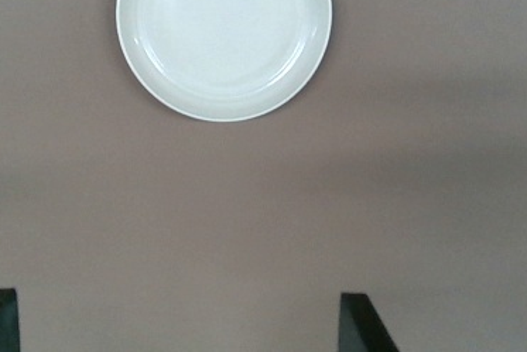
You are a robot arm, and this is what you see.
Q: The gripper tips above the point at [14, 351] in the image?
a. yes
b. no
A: a
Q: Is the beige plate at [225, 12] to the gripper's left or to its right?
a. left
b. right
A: b
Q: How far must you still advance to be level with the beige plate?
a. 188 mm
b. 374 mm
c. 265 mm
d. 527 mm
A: b
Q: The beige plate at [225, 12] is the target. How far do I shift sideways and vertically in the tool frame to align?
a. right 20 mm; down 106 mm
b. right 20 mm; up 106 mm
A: b
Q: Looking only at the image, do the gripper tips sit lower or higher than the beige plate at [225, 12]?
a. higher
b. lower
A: b
